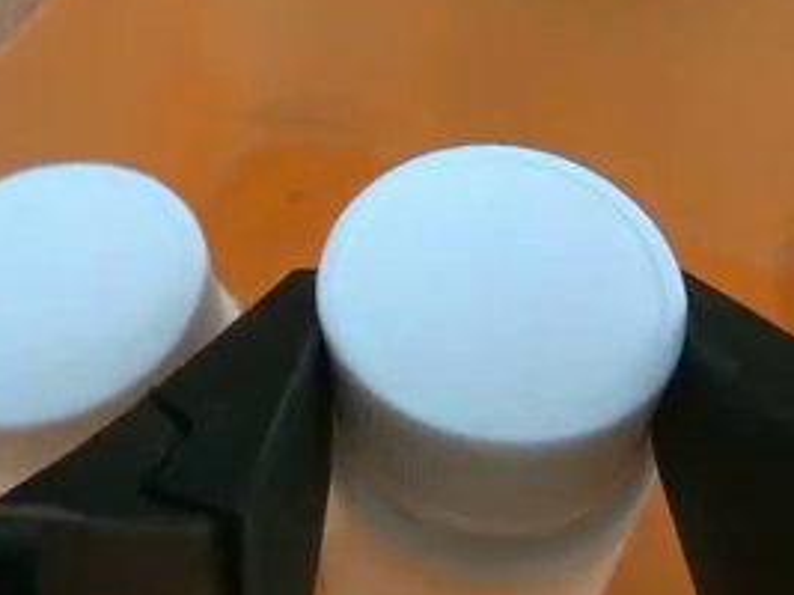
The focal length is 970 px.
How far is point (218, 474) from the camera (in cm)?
6.4
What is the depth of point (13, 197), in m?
0.110
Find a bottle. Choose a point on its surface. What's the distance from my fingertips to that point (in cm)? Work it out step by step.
Where the fingertips would meet: pixel (509, 328), depth ≈ 10.9 cm
Bottle: pixel (504, 343), depth ≈ 9.0 cm
Forward = object depth - fingertip depth = 9.0 - 10.9 = -1.9 cm
Right of the fingertips ≈ -0.2 cm
Down from the fingertips ≈ -0.2 cm
Distance = √(forward² + right² + down²) = √((-1.9)² + (-0.2)² + (-0.2)²) = 1.9 cm
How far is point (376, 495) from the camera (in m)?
0.097
